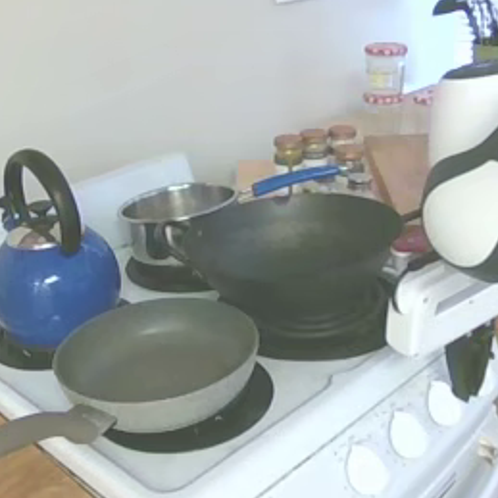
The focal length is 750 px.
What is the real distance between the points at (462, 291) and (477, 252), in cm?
17.6
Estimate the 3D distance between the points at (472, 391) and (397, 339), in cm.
13.8
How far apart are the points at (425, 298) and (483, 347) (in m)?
0.132
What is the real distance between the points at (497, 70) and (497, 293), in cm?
22.8
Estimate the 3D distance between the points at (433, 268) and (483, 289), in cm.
6.6
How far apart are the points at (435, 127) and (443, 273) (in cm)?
13.3
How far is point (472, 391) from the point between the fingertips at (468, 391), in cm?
1.7
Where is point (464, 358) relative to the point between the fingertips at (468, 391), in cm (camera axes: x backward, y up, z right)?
3.7, 4.1, -1.7
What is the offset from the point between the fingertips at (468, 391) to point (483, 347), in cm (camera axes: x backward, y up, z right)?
3.2, 5.1, 0.4
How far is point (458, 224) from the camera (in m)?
0.538
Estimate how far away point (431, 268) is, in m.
0.684
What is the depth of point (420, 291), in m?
0.667
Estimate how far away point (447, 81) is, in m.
0.632
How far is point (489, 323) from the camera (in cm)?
74.7
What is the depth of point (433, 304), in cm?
67.8
